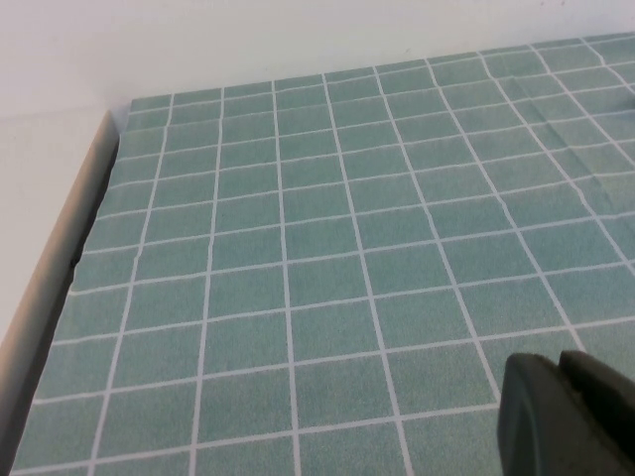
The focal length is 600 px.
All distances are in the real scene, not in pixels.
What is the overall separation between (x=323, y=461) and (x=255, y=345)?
0.079 m

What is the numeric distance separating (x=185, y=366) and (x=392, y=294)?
0.120 m

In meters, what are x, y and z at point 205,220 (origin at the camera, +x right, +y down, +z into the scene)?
(-0.079, -0.018, 0.417)

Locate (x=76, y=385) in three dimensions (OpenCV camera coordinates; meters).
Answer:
(-0.127, 0.073, 0.316)

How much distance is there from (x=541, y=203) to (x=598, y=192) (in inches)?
1.48

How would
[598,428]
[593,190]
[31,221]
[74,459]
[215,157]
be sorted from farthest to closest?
[215,157], [31,221], [593,190], [74,459], [598,428]

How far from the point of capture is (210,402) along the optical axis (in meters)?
0.298

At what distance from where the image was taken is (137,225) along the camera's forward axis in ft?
1.382

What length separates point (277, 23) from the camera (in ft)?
1.791

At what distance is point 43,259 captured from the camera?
0.408 m

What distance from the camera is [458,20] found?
55.6 centimetres

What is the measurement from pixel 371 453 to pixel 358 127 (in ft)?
0.964

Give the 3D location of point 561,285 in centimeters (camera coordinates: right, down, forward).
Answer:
(13.2, 2.1, 33.2)

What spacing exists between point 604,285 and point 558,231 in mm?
49

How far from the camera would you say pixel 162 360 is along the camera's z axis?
0.322 meters

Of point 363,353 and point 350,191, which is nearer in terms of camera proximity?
point 363,353

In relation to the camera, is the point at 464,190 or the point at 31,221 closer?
the point at 464,190

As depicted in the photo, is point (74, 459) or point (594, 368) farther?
point (74, 459)

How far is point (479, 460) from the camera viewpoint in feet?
0.852

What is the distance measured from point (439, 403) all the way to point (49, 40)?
469mm

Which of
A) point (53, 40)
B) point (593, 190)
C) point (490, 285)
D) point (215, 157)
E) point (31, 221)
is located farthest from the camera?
point (53, 40)

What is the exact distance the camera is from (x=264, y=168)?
46.1 cm

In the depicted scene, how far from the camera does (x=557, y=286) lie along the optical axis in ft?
1.089
